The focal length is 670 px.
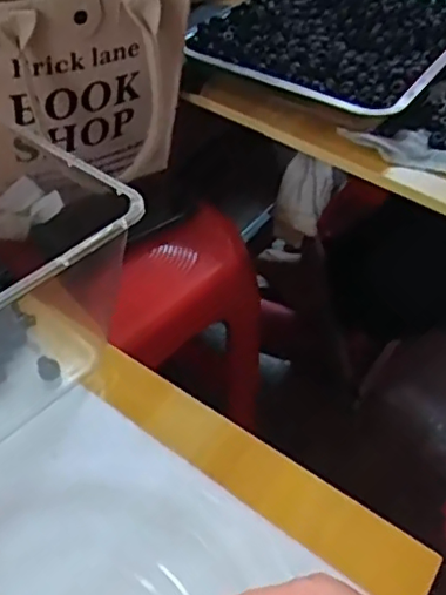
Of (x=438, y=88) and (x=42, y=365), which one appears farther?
(x=438, y=88)

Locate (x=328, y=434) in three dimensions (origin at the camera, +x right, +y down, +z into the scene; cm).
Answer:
(16.1, 21.1, 105.7)

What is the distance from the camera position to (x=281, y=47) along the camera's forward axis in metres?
0.72

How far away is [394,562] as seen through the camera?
0.47 metres

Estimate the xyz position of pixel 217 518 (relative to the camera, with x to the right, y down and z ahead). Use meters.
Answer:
(-0.004, 0.144, 0.445)

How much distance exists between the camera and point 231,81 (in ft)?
2.44

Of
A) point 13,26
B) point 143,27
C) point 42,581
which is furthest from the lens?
point 143,27

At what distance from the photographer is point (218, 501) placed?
452 mm

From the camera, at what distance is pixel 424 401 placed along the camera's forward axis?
1164 mm

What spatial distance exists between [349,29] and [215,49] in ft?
0.63

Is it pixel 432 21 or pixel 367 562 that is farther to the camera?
pixel 432 21

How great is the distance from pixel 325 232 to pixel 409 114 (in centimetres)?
61.9

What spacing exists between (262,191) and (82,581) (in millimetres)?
1039

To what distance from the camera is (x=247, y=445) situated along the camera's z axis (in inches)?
19.89

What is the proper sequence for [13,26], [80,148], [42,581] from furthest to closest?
[80,148], [13,26], [42,581]

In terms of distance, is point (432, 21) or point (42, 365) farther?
point (432, 21)

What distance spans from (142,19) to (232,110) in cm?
16.7

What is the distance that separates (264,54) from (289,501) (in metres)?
0.47

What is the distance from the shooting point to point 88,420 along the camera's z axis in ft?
1.57

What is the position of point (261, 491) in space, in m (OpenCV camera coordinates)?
(0.027, 0.138, 0.489)

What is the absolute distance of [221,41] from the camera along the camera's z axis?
72.9 centimetres

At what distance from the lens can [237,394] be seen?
800 millimetres

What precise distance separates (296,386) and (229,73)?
532mm
